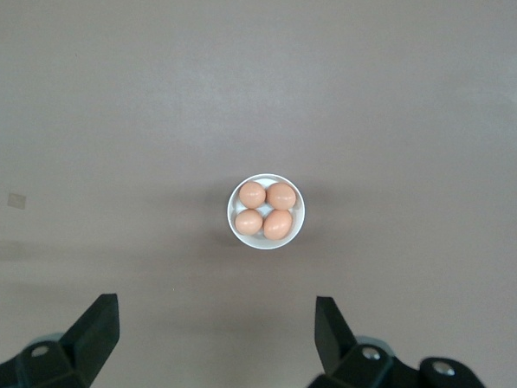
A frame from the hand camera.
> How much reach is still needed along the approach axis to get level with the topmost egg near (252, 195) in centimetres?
Approximately 34.8cm.
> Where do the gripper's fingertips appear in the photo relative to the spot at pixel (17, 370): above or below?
Above.
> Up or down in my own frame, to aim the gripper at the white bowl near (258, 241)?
Down.
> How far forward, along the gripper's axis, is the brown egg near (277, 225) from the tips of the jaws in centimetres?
Approximately 35.0cm.
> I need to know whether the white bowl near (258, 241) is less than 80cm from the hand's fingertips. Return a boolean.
True
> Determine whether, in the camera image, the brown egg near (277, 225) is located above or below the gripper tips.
Above.
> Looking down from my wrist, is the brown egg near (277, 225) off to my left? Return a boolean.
False
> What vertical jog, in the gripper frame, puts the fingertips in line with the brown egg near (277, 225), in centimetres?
4.9cm down.
